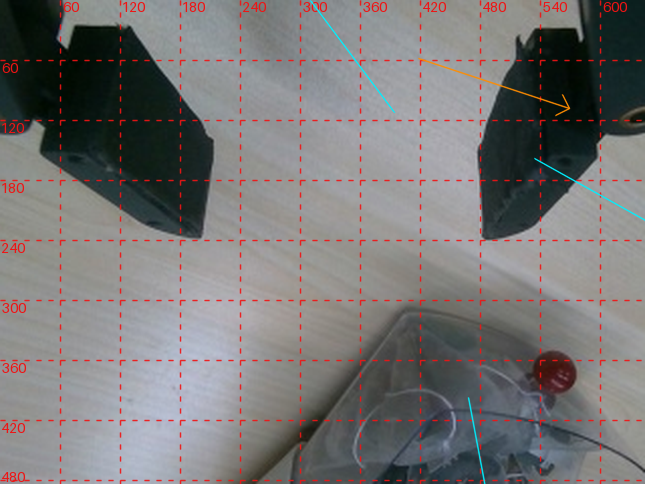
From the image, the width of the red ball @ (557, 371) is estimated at 17 millimeters.
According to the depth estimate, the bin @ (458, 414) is 155 millimeters from the camera.
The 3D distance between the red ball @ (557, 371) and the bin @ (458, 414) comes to 52 millimeters.
